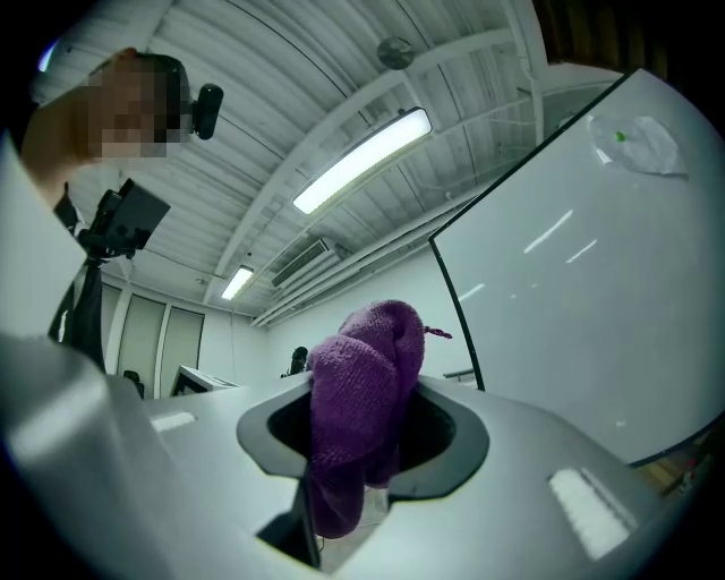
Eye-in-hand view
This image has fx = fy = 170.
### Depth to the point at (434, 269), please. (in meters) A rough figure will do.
2.0 m.

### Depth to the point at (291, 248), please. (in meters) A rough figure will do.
2.3 m.

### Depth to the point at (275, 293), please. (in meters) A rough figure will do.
3.2 m.

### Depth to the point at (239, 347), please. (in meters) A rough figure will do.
3.3 m.

